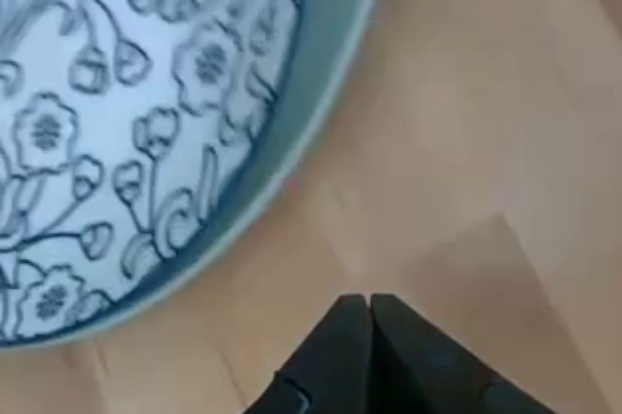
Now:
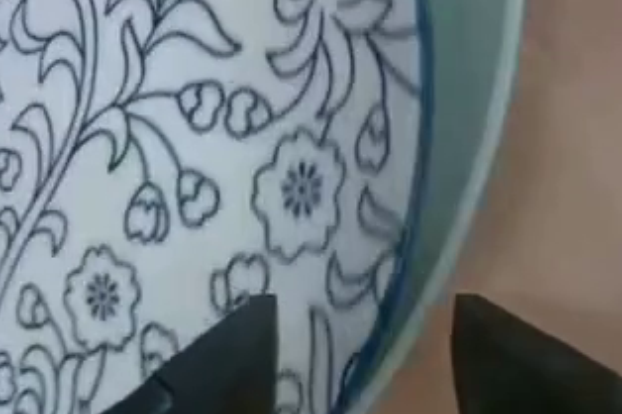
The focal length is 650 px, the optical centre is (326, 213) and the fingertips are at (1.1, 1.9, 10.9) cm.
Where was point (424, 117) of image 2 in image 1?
[298, 21]
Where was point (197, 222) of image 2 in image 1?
[128, 81]
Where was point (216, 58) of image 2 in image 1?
out of view
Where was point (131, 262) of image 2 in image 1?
[73, 107]
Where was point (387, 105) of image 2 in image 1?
[275, 10]
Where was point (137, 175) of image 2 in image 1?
[84, 40]
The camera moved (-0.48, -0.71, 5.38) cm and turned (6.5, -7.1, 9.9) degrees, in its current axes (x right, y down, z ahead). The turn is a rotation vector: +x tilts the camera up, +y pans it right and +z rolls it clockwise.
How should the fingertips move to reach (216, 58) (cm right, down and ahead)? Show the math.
In image 1: out of view, so can't triangulate
Estimated depth ≈ 14.7 cm
Right of the camera = (x − centre x) × depth / focal length = (216 − 326) × 14.7 / 650 = -2.5 cm
Down from the camera = (y − centre y) × depth / focal length = (58 − 213) × 14.7 / 650 = -3.5 cm
From the fingertips = (right, down, depth) − fingertips = (-2.5, -3.5, 14.7) − (1.1, 1.9, 10.9) = (-3.6, -5.4, 3.8) cm
Between the fingers? no
